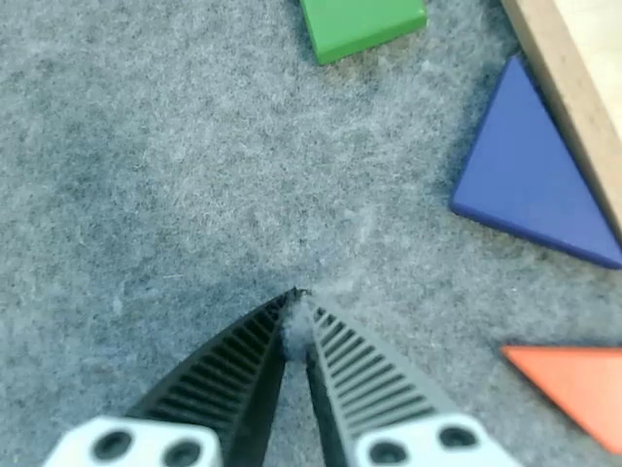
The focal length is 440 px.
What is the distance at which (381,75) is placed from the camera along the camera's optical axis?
0.137 m

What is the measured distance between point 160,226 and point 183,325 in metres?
0.033

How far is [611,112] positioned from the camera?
0.399 feet

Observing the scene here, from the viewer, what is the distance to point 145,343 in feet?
0.466

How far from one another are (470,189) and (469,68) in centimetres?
4.0

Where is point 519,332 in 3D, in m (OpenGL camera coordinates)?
(0.058, -0.027, -0.123)

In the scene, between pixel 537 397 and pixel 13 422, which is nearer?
pixel 537 397

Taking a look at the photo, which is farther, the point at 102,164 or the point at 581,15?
the point at 102,164

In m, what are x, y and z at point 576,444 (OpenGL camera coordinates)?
(0.071, -0.056, -0.117)

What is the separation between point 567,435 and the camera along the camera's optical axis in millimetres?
118

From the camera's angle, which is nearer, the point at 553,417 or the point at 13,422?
the point at 553,417

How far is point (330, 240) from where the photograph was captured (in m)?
0.135

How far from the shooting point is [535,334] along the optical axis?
122 mm

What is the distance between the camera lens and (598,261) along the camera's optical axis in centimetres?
11.5

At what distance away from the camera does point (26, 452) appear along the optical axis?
146mm

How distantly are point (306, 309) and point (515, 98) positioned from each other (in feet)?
0.267

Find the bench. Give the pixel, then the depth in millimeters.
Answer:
(146, 146), 149 millimeters
